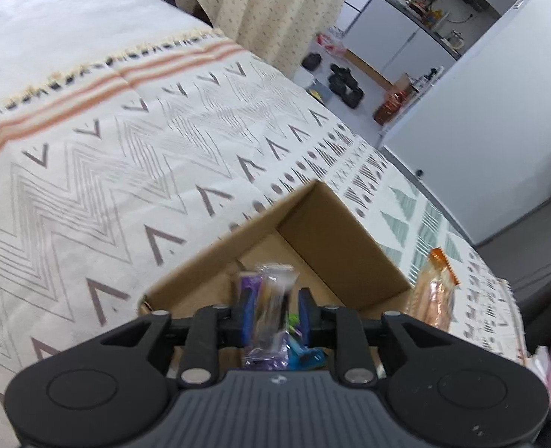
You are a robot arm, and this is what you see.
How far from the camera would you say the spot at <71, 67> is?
~313 mm
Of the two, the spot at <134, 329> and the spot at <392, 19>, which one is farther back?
the spot at <392, 19>
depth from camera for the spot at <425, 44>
~1773 mm
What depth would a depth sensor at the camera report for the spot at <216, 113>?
~405 mm
